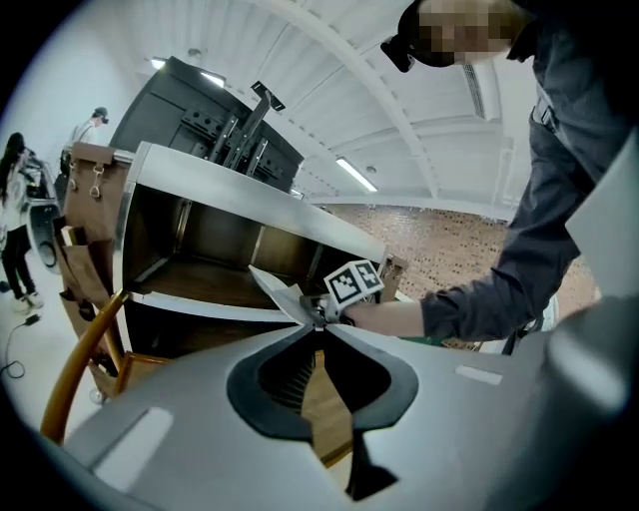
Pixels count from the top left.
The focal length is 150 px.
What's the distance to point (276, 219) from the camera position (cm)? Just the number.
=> 31
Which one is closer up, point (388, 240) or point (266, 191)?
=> point (266, 191)
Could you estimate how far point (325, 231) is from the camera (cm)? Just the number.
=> 38
